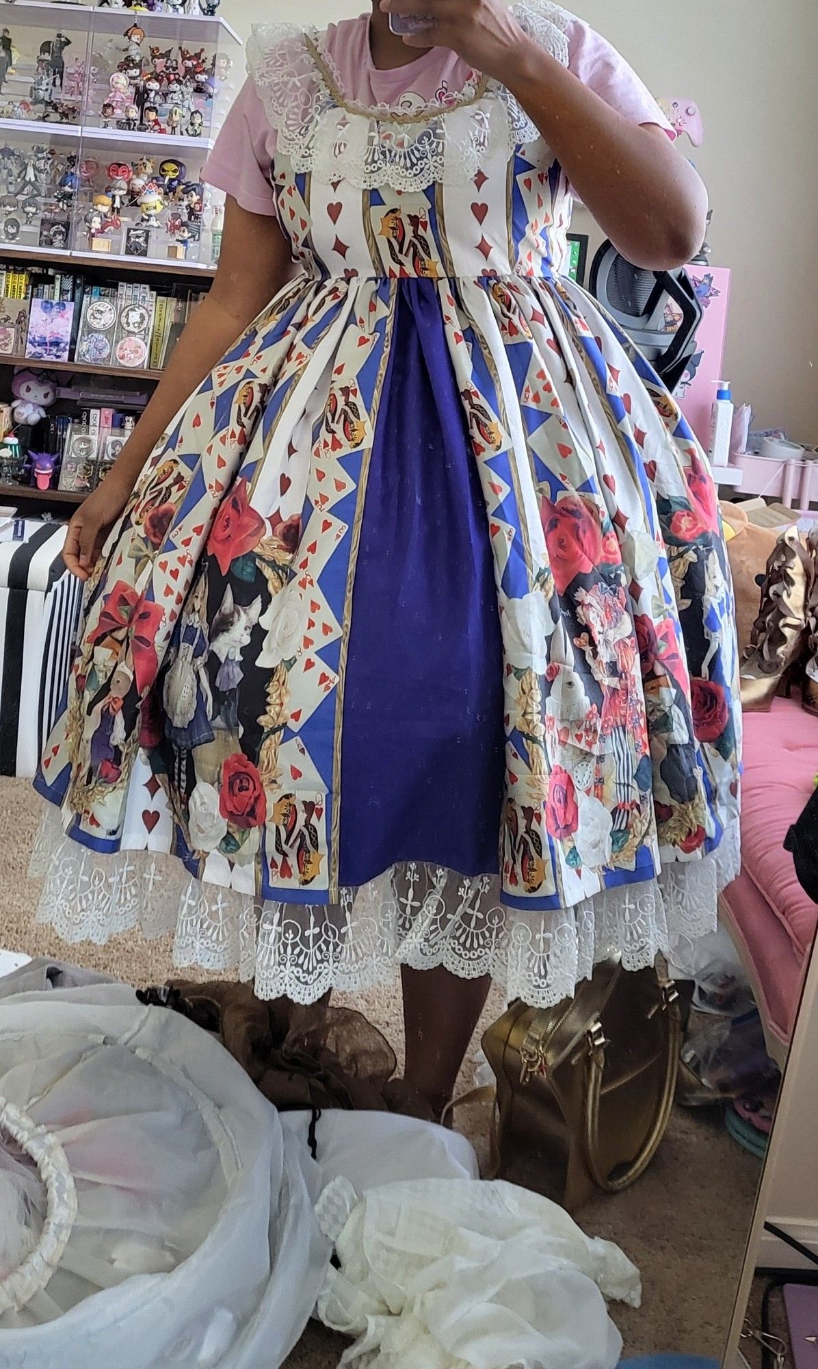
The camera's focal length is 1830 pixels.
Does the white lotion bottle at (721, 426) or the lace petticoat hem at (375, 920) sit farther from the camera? white lotion bottle
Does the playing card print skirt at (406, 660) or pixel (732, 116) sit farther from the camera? pixel (732, 116)
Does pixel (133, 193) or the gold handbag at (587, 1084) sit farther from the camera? pixel (133, 193)
